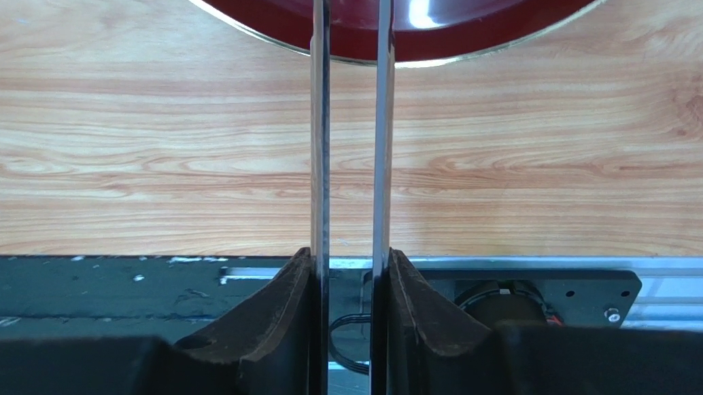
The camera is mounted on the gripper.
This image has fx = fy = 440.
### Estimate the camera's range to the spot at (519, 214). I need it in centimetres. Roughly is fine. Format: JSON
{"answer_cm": 29}

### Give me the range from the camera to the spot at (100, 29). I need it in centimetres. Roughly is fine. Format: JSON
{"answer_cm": 23}

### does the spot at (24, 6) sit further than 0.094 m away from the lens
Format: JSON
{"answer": true}

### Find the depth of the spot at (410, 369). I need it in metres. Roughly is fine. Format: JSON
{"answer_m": 0.07}

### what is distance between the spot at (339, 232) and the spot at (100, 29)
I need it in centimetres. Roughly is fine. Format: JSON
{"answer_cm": 18}

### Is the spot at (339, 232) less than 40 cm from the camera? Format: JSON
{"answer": true}

